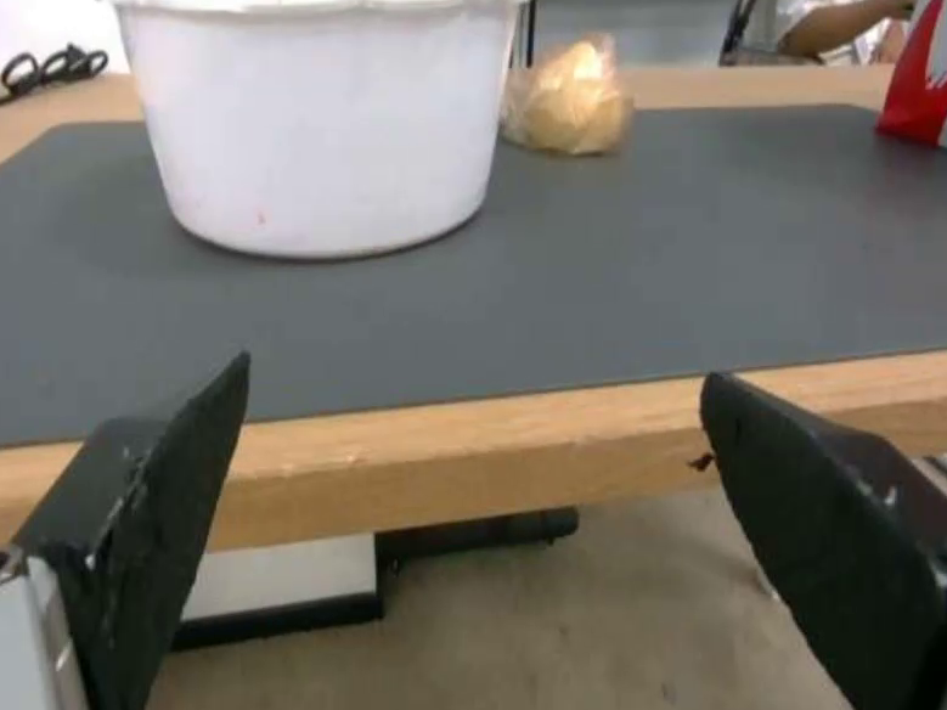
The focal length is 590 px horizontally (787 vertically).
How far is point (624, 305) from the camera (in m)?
0.281
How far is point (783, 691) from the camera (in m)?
1.051
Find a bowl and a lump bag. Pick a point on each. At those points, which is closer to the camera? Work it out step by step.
Bowl: at (319, 111), depth ≈ 26.4 cm
Lump bag: at (569, 101), depth ≈ 44.3 cm
Depths: 26.4 < 44.3
Answer: bowl
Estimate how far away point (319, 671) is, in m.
1.063
